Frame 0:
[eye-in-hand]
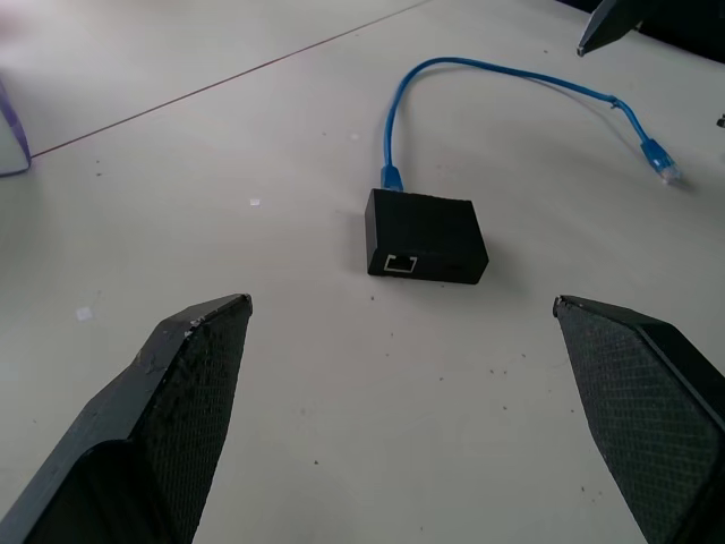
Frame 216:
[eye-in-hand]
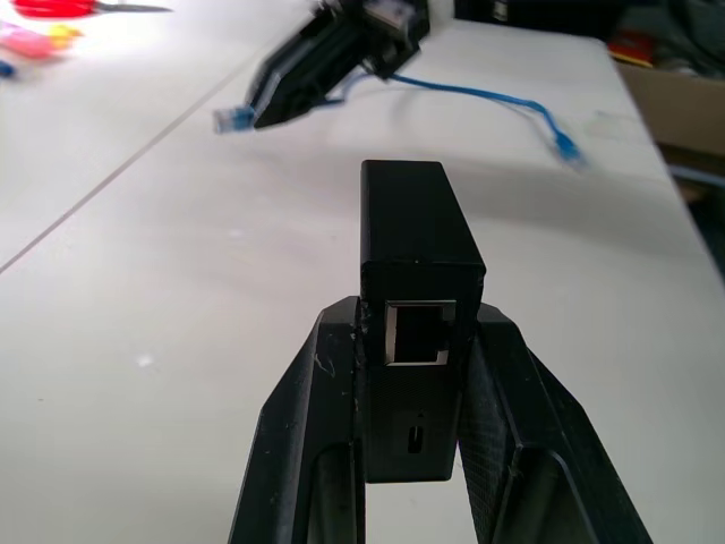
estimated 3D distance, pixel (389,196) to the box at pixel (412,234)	1.5 centimetres
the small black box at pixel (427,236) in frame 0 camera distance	20.9 centimetres
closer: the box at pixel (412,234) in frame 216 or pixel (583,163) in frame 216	The box at pixel (412,234) in frame 216
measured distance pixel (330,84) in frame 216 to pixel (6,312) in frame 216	19.5 centimetres
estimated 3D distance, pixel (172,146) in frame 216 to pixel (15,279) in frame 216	13.8 centimetres
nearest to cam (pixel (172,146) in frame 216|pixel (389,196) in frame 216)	Pixel (389,196) in frame 216
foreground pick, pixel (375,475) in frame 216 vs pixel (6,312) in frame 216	Pixel (375,475) in frame 216
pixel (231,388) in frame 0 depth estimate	8.6 centimetres
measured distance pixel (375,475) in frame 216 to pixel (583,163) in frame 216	33.1 centimetres
